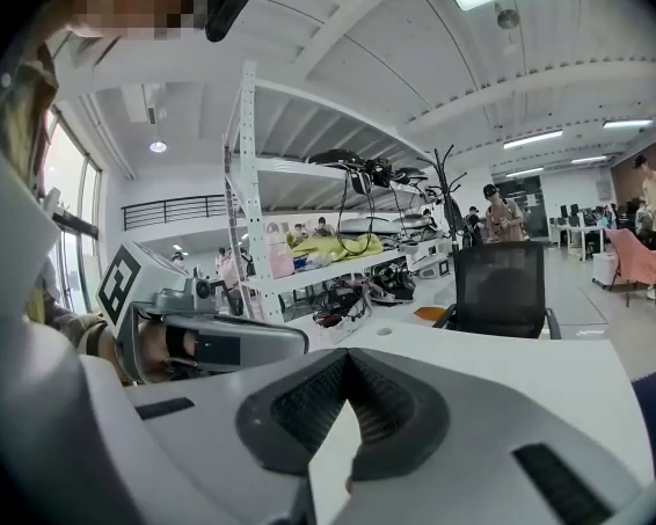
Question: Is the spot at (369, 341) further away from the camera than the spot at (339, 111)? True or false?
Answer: False.

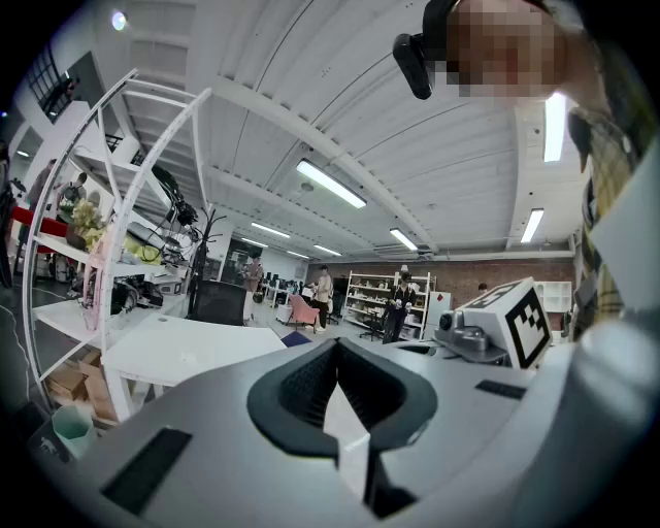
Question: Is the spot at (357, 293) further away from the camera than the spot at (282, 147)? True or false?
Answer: True.

